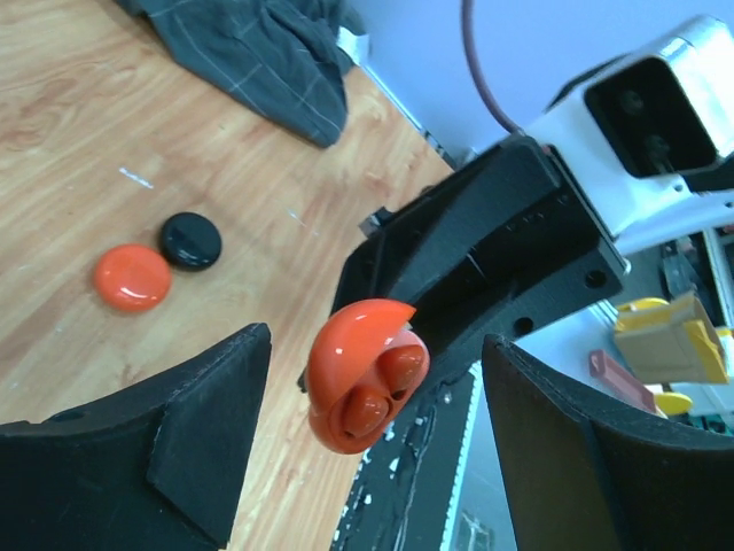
[INFO] lateral correction for the grey cloth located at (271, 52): left
[INFO] axial distance tip to the grey cloth: 39.7 cm
[INFO] the orange-red earbud from gripper fingertips: 1.8 cm
